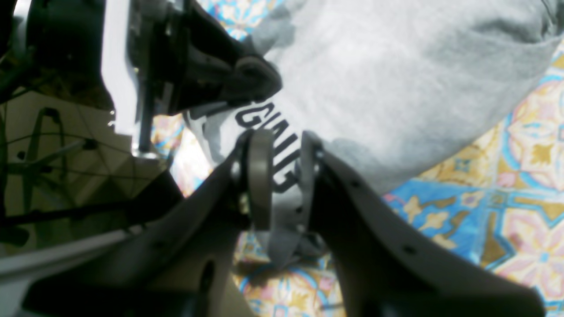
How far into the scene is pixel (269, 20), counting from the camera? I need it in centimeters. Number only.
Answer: 21.2
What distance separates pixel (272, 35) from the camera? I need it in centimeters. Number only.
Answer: 21.3
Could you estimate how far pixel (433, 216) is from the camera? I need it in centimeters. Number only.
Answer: 19.1
